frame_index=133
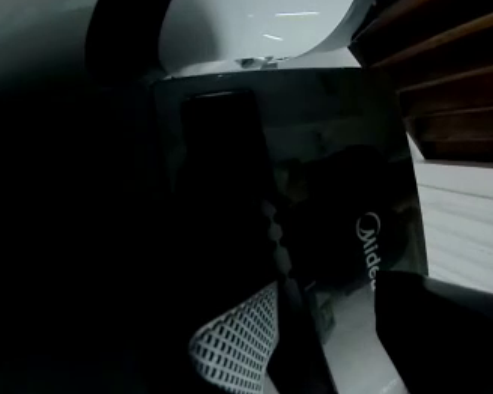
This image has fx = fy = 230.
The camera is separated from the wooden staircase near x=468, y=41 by 0.659m.
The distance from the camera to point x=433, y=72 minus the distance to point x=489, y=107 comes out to 0.222m.
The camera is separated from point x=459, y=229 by 1.617m.
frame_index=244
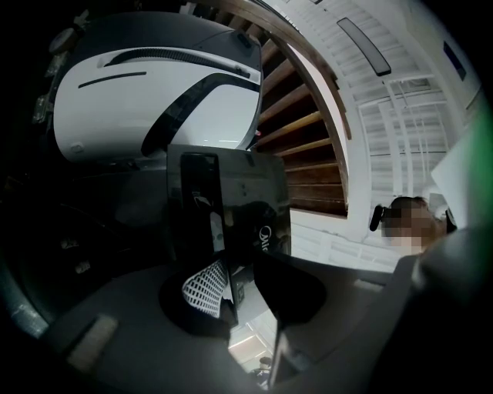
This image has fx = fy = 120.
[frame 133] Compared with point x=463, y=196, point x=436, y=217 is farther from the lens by 0.617m.
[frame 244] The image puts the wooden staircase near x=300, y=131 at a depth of 1.222m.
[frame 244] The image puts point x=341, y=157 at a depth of 1.010m.
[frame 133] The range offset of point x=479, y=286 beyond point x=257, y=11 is 1.198m.
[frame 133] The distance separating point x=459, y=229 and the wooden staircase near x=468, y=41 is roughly 1.856m.
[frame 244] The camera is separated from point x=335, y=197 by 1.340m.
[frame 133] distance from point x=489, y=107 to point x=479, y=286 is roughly 1.944m
